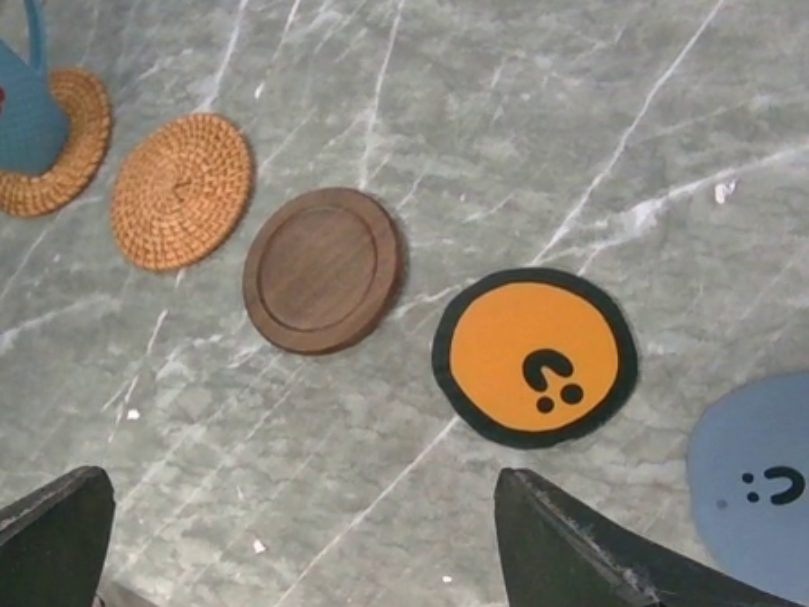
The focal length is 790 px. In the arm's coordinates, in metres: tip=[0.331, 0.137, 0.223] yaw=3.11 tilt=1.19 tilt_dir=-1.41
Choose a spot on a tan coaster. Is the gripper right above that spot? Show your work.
Tan coaster: at (186, 174)
Where the gripper would land: (538, 555)
Error right in the picture ≈ -0.186 m
Error up in the picture ≈ 0.222 m
Picture right, in the arm's axes = (cos(yaw), sin(yaw)) = (cos(3.11), sin(3.11)) = (-1.000, 0.032)
Picture up, in the arm's axes = (-sin(yaw), cos(yaw)) = (-0.032, -1.000)
Move = error right × picture right + error up × picture up = -0.186 × (-1.000, 0.032) + 0.222 × (-0.032, -1.000) = (0.179, -0.228) m
Target = tip + move = (0.331, 0.137) + (0.179, -0.228) = (0.510, -0.091) m
Distance to move = √(0.179² + (-0.228)²) = 0.290 m
Lined up (within 0.02 m)? 0.290 ≥ 0.02, so no
